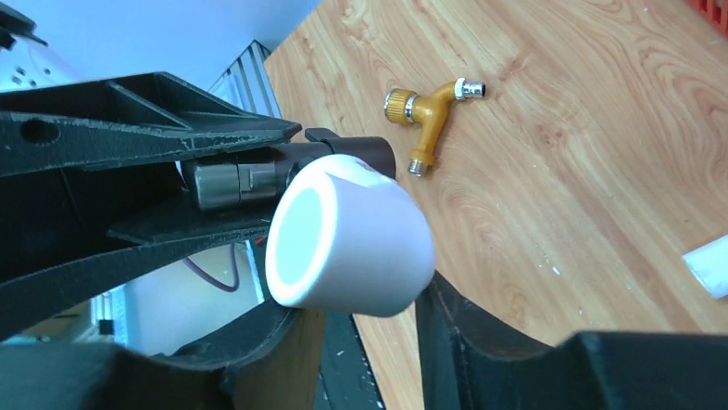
Prompt: In a camera coordinate system whose z axis points into the scene, would the faucet at x=408, y=108 sit at a lower z than the small white fitting at x=349, y=245?
1) yes
2) no
Response: 2

Prompt: To make more packing room between the gripper and the faucet at x=408, y=108, which direction should the faucet at x=408, y=108 be pushed, as seen from the camera, left or right?
1) left
2) right
Response: 2

